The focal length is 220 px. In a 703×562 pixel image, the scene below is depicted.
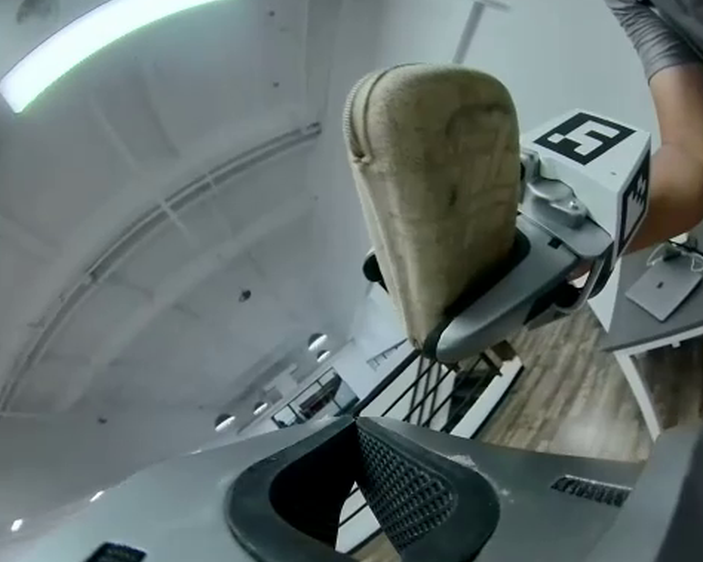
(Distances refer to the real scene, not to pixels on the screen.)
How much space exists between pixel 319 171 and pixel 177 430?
283.14 inches

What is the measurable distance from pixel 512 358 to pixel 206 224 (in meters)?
4.212

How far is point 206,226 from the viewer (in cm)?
262.5

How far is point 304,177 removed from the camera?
3273 millimetres

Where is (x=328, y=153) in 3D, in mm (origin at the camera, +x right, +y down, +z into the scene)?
(-302, -1698, 2814)

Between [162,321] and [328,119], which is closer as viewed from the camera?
[328,119]

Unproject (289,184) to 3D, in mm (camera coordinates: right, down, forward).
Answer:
(-895, -1427, 3162)

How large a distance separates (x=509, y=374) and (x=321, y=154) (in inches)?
143.40

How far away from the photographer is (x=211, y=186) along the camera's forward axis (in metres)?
2.049

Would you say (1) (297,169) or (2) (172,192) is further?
(1) (297,169)

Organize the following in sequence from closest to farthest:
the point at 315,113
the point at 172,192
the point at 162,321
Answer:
the point at 172,192 → the point at 315,113 → the point at 162,321

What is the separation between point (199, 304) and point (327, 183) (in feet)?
9.629

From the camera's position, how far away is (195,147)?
1.695m

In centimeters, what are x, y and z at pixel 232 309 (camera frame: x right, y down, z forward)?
(-234.4, 51.9, 409.3)

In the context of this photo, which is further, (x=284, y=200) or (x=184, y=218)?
(x=284, y=200)

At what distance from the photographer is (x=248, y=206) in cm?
291.8

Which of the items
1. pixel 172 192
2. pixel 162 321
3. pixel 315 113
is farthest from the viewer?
pixel 162 321

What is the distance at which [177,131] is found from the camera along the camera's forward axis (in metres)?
1.492

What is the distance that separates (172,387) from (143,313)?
267.4cm

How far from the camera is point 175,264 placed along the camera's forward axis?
2.642 m

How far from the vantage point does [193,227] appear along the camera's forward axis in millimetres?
2492

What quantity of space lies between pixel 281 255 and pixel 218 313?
164.9 centimetres

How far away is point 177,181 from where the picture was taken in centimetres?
176.1
